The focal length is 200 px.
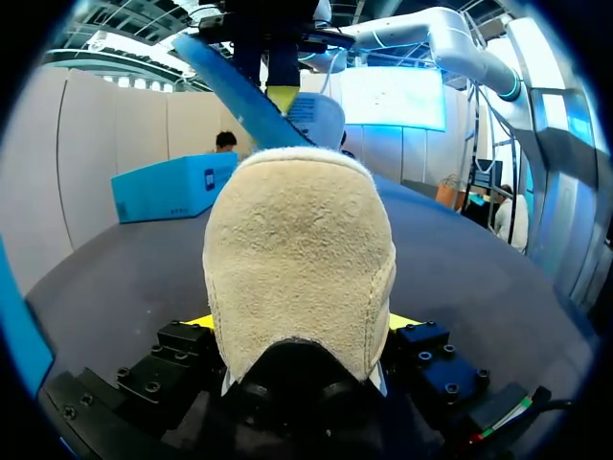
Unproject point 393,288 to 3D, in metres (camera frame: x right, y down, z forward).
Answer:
(0.086, 0.053, 0.180)

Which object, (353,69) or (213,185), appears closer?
(213,185)

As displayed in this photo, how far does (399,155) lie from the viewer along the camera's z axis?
6.164ft

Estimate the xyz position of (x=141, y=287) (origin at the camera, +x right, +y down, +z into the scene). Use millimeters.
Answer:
(-193, 62, 176)

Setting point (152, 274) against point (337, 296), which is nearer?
point (337, 296)

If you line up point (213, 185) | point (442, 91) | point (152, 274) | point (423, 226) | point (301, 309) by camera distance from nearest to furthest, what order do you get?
point (301, 309) → point (152, 274) → point (423, 226) → point (213, 185) → point (442, 91)

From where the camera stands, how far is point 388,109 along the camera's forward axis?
60.95 inches

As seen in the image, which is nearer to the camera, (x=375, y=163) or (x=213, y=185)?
(x=213, y=185)

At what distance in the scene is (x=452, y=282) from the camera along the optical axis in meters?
0.18

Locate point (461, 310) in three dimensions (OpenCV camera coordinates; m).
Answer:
(0.145, 0.071, 0.136)

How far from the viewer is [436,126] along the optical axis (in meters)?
1.39

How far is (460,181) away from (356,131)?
46.98 inches

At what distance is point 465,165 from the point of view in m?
1.63

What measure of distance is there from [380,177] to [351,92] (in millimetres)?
1365

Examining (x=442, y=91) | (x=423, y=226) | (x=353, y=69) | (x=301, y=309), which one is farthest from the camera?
(x=353, y=69)

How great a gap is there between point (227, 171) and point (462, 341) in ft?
2.25

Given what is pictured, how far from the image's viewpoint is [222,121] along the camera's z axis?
2306 millimetres

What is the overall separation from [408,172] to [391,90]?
894 mm

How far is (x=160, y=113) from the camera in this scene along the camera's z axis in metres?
1.60

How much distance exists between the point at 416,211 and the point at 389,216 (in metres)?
0.10

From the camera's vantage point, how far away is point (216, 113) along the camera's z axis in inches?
87.71

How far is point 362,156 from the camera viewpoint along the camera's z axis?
201.3 centimetres

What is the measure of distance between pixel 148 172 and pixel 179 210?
0.13 meters
